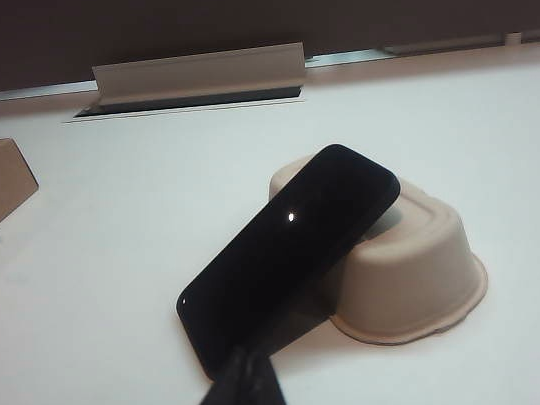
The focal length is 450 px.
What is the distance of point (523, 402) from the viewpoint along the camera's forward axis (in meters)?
0.230

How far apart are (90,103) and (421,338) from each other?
721mm

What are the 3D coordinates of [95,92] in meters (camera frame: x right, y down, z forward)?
(-0.327, -0.207, 0.871)

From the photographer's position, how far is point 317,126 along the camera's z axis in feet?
1.850

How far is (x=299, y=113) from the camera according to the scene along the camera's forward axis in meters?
0.609

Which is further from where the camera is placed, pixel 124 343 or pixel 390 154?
pixel 390 154

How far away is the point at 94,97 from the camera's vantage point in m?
0.840

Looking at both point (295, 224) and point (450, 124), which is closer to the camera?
point (295, 224)

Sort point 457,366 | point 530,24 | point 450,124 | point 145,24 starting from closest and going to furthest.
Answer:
point 457,366, point 450,124, point 530,24, point 145,24

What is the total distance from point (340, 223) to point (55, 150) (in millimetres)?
510

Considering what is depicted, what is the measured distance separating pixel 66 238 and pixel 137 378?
20.6 centimetres

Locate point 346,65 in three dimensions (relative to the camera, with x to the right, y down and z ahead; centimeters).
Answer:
(12.7, -22.8, 74.5)

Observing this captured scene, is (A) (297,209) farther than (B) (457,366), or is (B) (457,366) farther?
(A) (297,209)

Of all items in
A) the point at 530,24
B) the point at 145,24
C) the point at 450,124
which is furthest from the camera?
the point at 145,24

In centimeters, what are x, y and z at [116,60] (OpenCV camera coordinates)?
(-27.1, -25.1, 81.7)

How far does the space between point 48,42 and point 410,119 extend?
0.653 m

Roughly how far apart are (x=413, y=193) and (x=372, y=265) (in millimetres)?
76

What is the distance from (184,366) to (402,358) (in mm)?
135

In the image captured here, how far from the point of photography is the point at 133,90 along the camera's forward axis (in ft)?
2.631

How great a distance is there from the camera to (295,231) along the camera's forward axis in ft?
0.970

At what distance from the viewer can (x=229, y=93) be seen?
733mm

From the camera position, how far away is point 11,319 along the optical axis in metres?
0.363

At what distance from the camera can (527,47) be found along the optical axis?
26.07 inches
